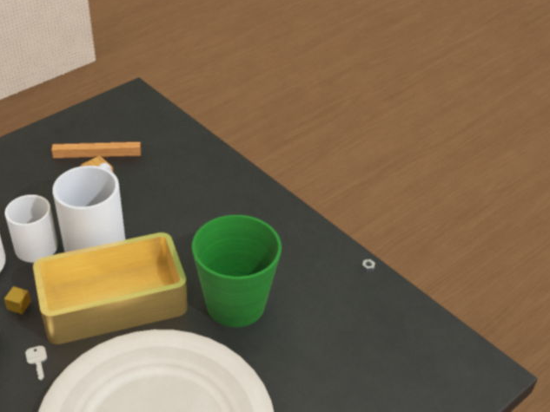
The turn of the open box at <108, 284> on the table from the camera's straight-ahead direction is 68°.
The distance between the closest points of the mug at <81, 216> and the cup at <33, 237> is 0.8 cm.
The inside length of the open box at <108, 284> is 14.2 cm.
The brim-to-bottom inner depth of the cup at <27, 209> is 5.8 cm.
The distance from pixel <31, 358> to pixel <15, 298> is 7.4 cm.
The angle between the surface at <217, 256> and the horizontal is 81°.
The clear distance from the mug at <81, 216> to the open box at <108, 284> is 1.3 cm.
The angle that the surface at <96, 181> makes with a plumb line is 0°.
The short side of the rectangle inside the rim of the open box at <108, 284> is 7.3 cm.
